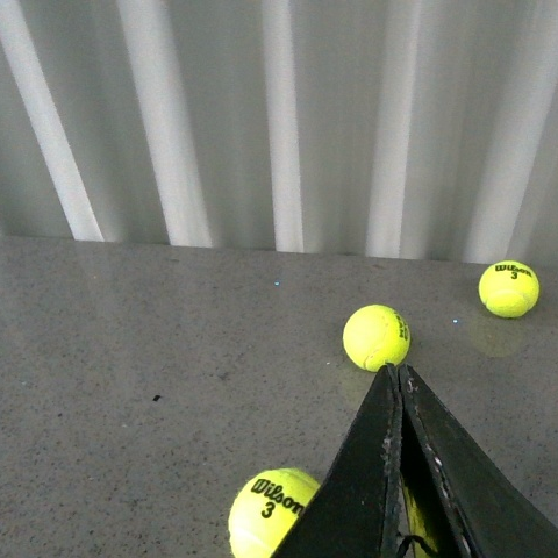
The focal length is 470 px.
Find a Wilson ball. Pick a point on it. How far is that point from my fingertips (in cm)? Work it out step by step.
Where the fingertips would meet: at (386, 383), depth ~ 10.2 cm
Wilson ball: at (507, 285), depth ~ 53.4 cm
Forward = object depth - fingertip depth = 53.4 - 10.2 = 43.2 cm
Right of the fingertips ~ 17.7 cm
Down from the fingertips ~ -2.2 cm
Straight-line distance = sqrt(forward**2 + right**2 + down**2) = sqrt(43.2**2 + 17.7**2 + (-2.2)**2) = 46.7 cm
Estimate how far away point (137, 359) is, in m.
0.468
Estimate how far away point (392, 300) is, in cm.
58.3
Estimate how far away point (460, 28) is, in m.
0.508
